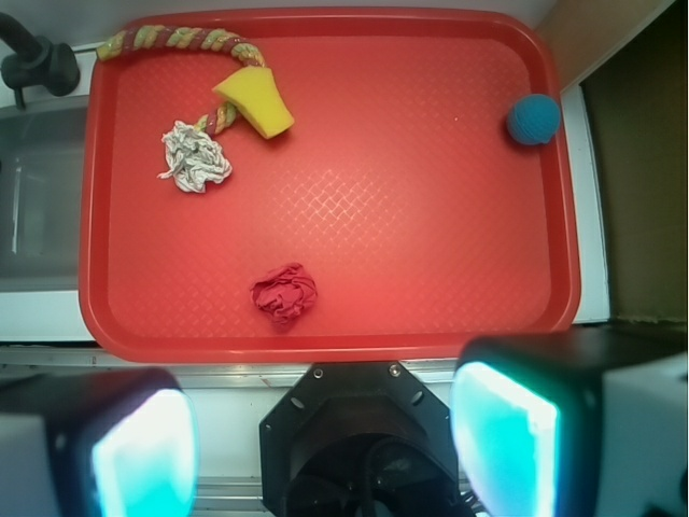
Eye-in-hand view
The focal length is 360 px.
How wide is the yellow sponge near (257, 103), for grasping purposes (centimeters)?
3.6 cm

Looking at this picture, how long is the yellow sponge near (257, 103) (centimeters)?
5.7 cm

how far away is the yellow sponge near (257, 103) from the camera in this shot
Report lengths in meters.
0.270 m

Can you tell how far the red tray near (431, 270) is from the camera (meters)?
0.294 m

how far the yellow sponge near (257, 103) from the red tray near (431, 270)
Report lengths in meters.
0.192 m

